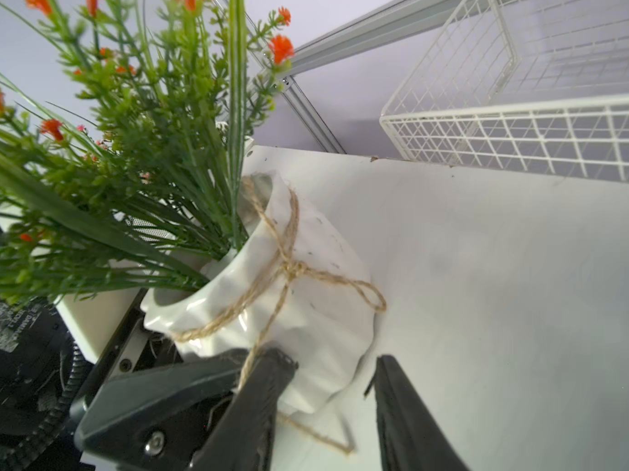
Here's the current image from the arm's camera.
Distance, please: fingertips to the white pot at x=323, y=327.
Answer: roughly 3.4 cm
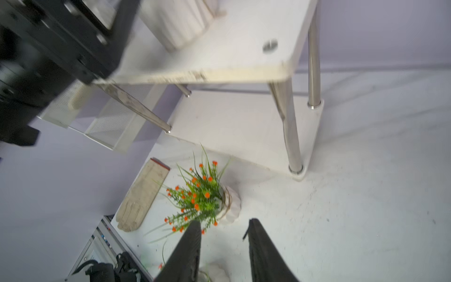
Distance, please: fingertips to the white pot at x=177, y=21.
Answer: roughly 20.7 cm
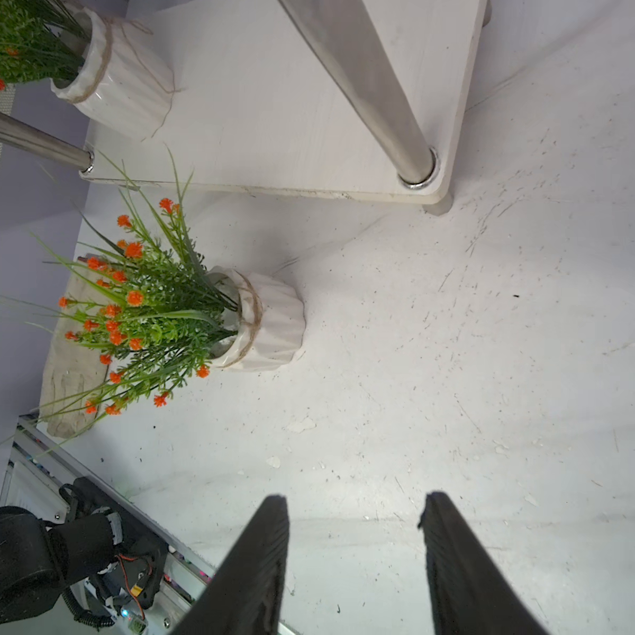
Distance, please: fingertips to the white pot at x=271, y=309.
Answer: roughly 23.8 cm
